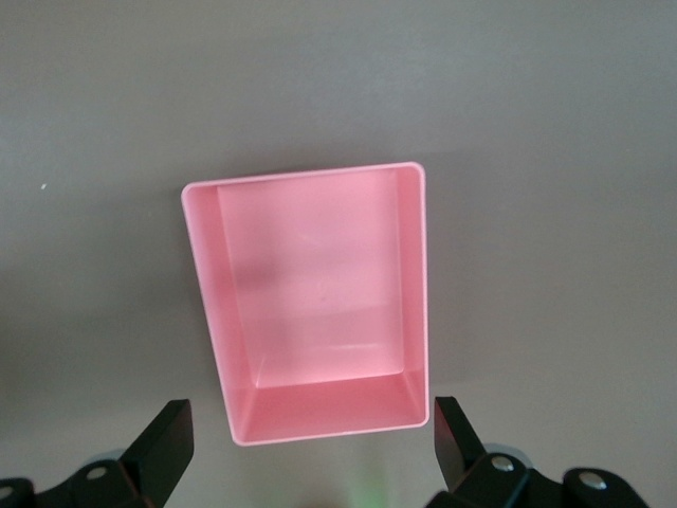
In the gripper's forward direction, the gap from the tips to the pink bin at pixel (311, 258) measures 15 inches.
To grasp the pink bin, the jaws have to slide left.
